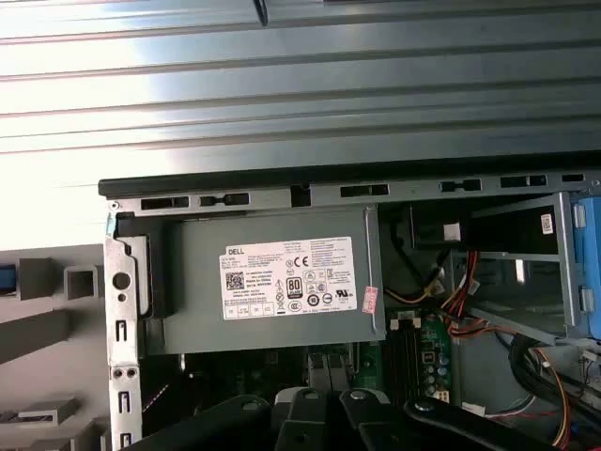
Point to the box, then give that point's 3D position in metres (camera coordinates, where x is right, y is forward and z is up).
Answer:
(271, 282), at (-0.017, 0.215, -0.030)

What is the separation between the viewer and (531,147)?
0.383m

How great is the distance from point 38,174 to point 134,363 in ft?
0.932

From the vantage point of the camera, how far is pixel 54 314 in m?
0.348

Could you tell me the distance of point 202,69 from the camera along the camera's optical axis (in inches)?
15.06

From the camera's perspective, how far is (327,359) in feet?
0.495

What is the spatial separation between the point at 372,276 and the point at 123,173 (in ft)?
0.943

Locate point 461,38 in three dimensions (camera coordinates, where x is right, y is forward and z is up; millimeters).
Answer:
(169, 386, 202)

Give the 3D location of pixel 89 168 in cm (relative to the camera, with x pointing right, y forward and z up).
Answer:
(-21.6, 37.7, 6.3)

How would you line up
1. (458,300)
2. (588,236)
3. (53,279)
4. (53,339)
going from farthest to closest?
(53,279), (53,339), (458,300), (588,236)

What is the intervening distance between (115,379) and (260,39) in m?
0.340

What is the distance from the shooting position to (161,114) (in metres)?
0.380

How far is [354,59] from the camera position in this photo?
1.260 feet

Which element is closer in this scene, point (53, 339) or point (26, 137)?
point (53, 339)

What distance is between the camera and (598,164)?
211mm

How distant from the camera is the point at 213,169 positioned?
0.378 meters

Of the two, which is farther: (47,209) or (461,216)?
(47,209)

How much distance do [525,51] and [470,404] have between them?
14.43 inches
